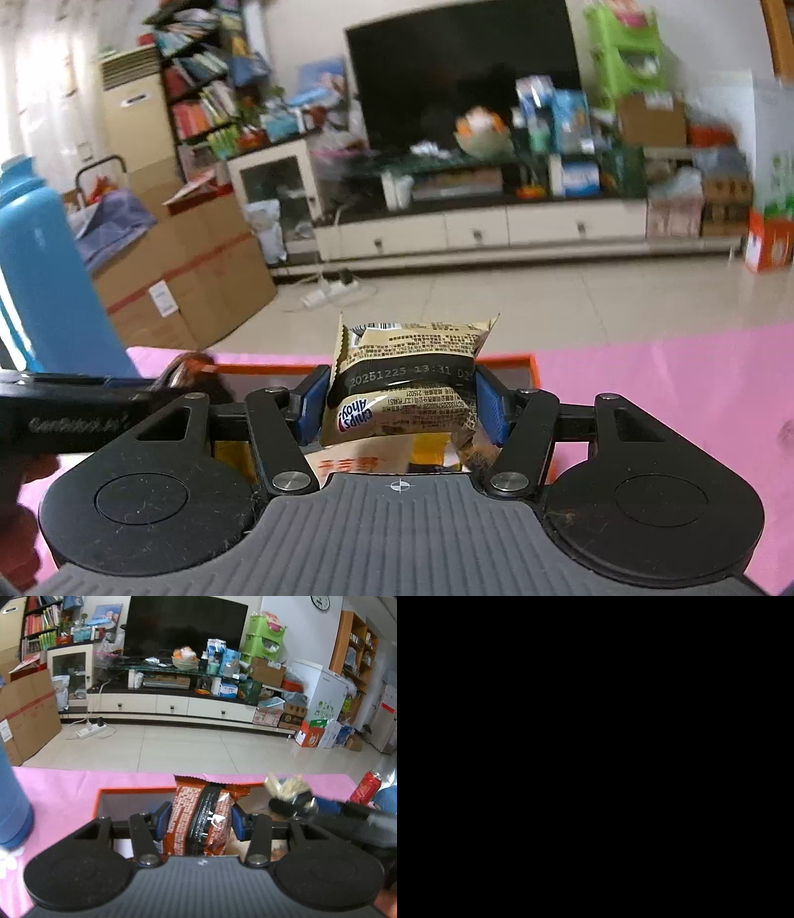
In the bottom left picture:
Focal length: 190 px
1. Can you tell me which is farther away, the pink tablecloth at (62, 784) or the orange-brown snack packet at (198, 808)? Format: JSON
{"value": "pink tablecloth"}
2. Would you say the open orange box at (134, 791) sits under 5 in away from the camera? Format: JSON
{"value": false}
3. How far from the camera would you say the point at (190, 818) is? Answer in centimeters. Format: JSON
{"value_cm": 12.6}
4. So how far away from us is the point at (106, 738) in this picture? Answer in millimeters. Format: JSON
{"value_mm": 1173}
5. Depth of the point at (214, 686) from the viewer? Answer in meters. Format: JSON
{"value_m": 1.403}
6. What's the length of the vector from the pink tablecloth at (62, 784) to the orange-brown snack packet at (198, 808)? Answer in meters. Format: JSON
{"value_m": 0.340}
